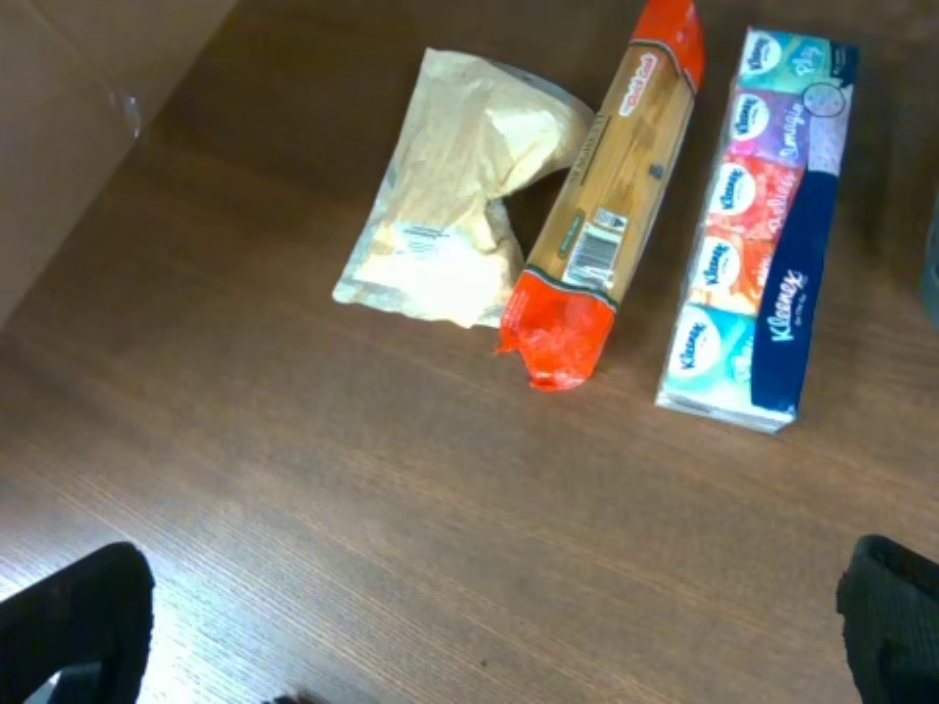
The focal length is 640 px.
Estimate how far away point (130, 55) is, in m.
0.518
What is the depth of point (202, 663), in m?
0.391
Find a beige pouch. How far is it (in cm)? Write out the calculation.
Pixel: (495, 126)
Edge pixels: (419, 317), (515, 69)
Size in the image = √((515 − 419)² + (317 − 69)²) = 266 px
Actual size ≈ 19.6 cm
Distance = focal length × actual size / size in the image = 640 × 19.6 / 266 = 47.2 cm
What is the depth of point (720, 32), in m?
0.504
